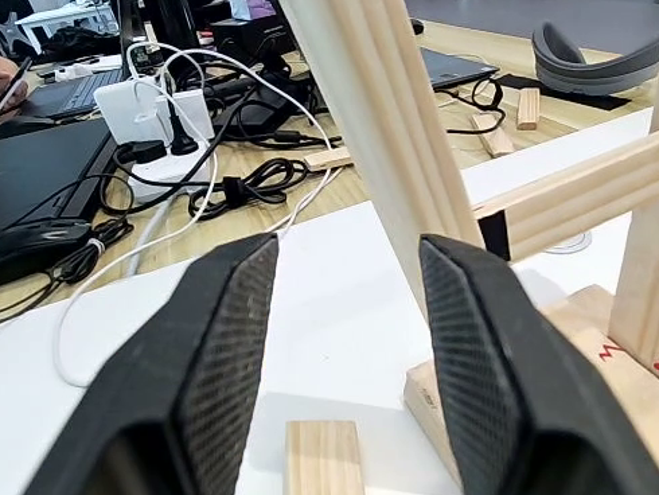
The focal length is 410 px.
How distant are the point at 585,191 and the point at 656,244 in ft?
0.24

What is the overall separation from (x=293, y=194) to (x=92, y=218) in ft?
0.73

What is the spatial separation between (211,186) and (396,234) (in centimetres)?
37.2

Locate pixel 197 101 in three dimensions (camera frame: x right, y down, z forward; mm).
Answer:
(-171, -189, 532)

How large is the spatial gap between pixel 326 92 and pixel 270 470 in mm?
194

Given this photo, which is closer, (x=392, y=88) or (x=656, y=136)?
(x=392, y=88)

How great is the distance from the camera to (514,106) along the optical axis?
55.8 cm

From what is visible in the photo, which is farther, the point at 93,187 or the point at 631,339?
the point at 93,187

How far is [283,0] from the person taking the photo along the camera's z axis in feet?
0.34

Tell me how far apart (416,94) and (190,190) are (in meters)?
0.42

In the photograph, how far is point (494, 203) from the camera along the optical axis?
13.5 centimetres

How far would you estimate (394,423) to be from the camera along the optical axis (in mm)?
226

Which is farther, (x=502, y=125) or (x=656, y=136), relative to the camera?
(x=502, y=125)

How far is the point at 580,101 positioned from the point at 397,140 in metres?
0.57

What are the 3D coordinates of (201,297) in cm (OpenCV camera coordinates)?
(-2.1, 0.8, 6.9)

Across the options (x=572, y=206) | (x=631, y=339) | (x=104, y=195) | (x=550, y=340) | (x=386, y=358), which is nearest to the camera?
(x=550, y=340)

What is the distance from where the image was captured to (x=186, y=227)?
0.42m

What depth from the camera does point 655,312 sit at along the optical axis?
0.19m

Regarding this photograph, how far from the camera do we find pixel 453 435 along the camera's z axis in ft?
0.25

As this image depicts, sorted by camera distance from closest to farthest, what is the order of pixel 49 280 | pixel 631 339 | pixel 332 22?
pixel 332 22 → pixel 631 339 → pixel 49 280

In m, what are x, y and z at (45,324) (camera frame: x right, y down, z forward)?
(-0.224, 0.061, 0.337)

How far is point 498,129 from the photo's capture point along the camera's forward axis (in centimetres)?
49.6

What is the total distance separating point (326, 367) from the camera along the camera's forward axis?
262 millimetres
